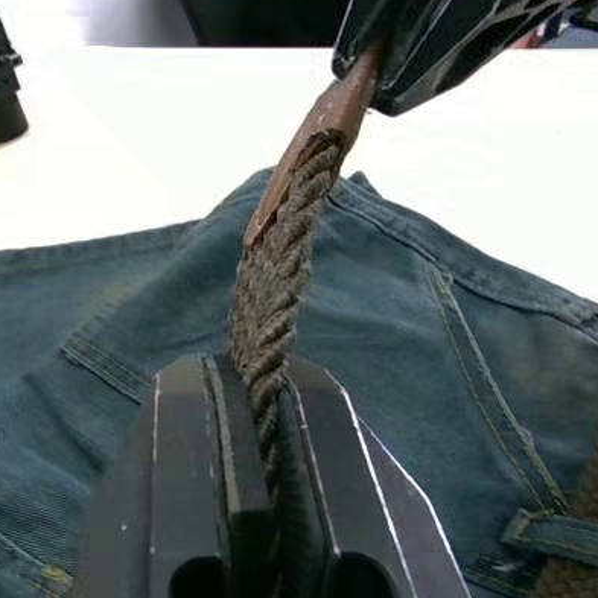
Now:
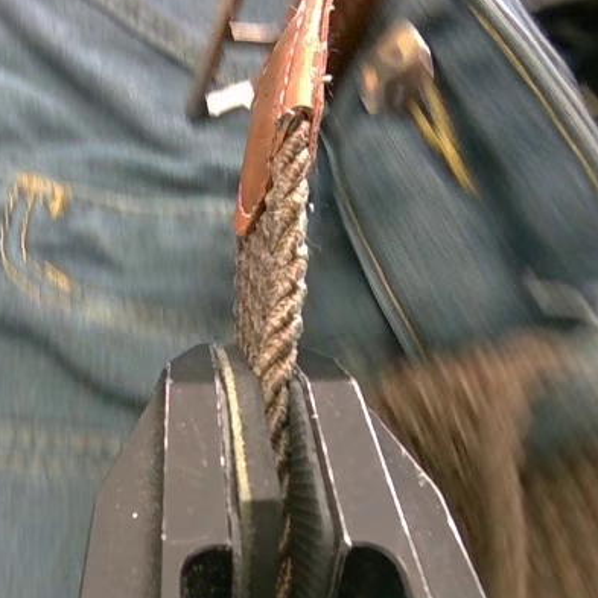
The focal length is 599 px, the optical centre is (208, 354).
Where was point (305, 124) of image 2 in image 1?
moved
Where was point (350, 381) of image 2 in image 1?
on the gripper
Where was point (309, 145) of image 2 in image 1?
moved
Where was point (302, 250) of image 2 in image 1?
moved
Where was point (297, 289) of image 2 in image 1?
moved
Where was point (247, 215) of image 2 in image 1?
on the gripper
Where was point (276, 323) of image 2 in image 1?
moved
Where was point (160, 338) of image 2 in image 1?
out of view
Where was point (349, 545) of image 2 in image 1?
on the gripper
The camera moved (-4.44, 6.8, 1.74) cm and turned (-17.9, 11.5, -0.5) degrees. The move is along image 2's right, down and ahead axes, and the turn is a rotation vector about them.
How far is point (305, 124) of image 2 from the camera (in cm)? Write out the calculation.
In image 1: it moved, so can't triangulate
Estimated depth ≈ 8.1 cm
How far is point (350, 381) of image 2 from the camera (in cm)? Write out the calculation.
In image 1: it moves with the camera, so can't triangulate
Estimated depth ≈ 7.3 cm
